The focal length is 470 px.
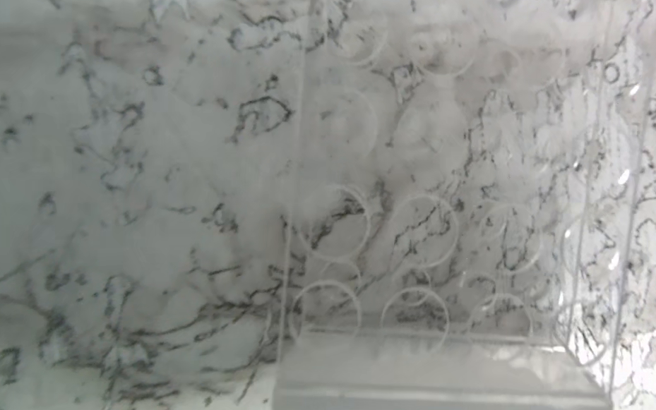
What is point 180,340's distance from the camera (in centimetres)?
14.6

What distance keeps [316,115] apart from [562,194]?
7.2 centimetres

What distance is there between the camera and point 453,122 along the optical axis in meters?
0.127

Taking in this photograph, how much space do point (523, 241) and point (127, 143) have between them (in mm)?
109

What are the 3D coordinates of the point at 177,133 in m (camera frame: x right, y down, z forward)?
(-0.036, -0.018, 0.138)

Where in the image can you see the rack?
[443,384]

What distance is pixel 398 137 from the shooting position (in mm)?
130

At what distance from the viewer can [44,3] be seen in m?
0.138

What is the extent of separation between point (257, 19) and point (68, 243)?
0.240 feet

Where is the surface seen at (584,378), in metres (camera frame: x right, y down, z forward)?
(0.077, 0.050, 0.130)

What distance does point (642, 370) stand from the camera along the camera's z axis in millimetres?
128

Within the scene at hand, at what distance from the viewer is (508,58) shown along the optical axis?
12.2cm

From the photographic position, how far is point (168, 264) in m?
0.143

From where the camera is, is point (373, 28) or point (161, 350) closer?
point (373, 28)

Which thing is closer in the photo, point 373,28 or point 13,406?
point 373,28

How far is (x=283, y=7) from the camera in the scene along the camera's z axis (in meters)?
0.129
